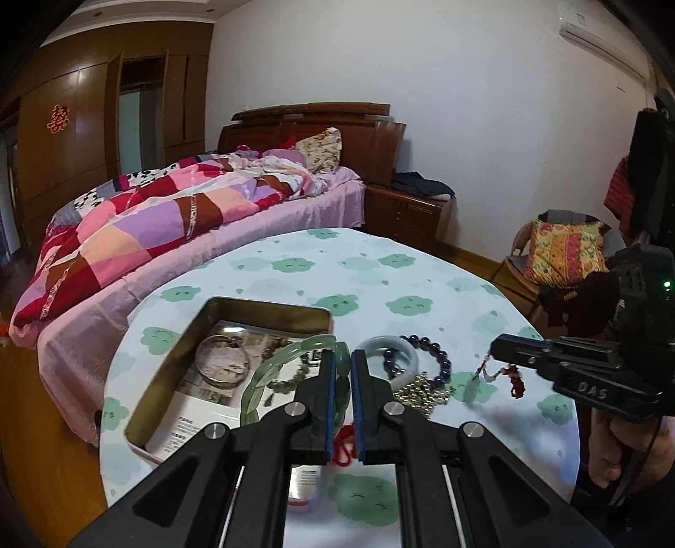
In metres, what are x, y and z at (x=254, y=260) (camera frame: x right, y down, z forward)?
(-0.147, -0.051, 0.428)

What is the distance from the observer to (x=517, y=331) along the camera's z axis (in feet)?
1.019

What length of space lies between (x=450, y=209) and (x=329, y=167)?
0.895 meters

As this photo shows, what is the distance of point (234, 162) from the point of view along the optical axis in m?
1.480

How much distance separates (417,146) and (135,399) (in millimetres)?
2025

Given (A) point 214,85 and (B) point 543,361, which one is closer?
(B) point 543,361

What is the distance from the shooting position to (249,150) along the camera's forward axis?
1965 millimetres

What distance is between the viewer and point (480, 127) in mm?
1331

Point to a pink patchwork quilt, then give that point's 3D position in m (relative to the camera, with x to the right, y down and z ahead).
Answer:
[139,227], at (-0.673, -0.211, 0.661)

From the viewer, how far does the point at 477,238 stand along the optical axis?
1733 mm

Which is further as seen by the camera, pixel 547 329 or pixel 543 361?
pixel 547 329

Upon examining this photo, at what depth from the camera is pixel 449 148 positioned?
5.001 feet

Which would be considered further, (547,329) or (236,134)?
(236,134)

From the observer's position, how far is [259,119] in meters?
2.069

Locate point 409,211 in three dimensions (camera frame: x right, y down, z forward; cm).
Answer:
(43.3, -49.5, 153.9)

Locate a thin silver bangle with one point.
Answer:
(222, 358)

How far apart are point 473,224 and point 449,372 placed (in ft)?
5.856

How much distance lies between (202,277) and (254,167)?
4.207 feet

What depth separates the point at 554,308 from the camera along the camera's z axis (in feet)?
2.364

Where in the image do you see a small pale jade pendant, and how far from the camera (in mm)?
(474, 386), 245 mm
